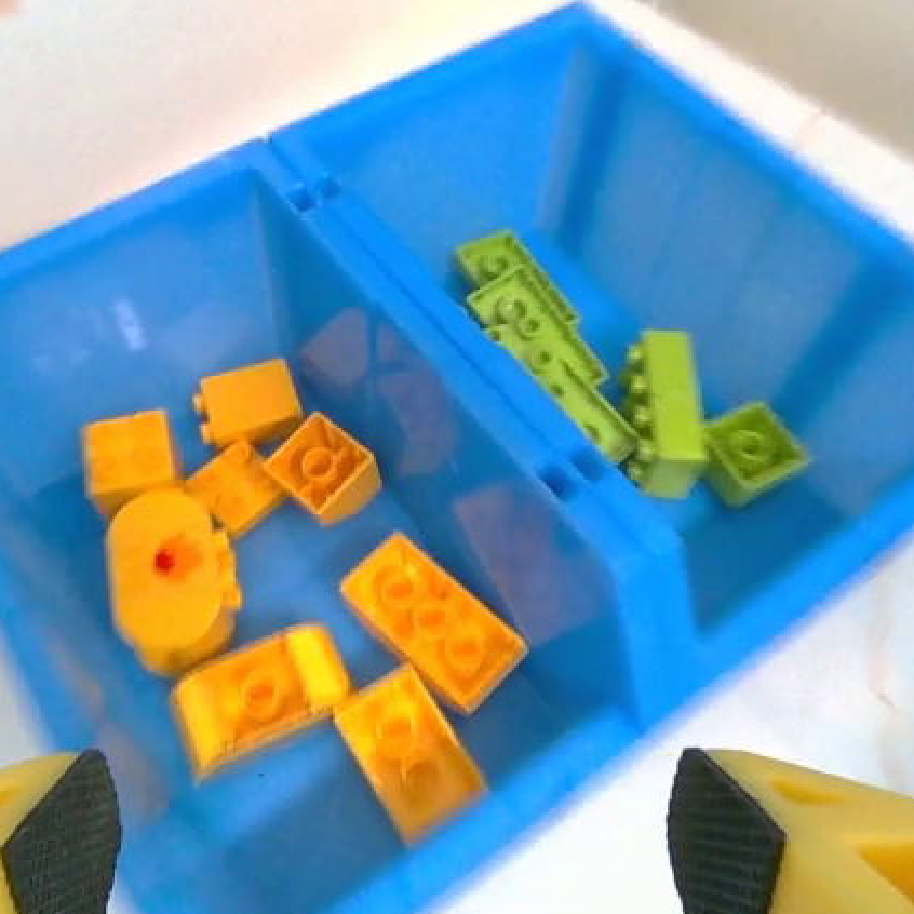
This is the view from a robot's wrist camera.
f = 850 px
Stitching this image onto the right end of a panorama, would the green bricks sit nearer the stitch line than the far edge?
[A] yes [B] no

B

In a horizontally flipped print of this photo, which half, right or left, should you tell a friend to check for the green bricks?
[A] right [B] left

B

